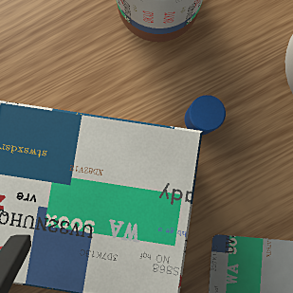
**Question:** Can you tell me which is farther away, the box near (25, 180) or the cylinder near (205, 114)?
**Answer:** cylinder

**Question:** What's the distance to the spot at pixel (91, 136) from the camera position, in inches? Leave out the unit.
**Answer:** 5.6

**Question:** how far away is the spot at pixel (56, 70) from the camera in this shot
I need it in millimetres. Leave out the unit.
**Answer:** 236

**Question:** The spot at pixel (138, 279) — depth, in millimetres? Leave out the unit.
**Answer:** 141

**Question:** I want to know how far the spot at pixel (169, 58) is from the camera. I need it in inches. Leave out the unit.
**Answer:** 9.3

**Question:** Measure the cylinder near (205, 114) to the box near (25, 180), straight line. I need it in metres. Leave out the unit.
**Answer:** 0.098

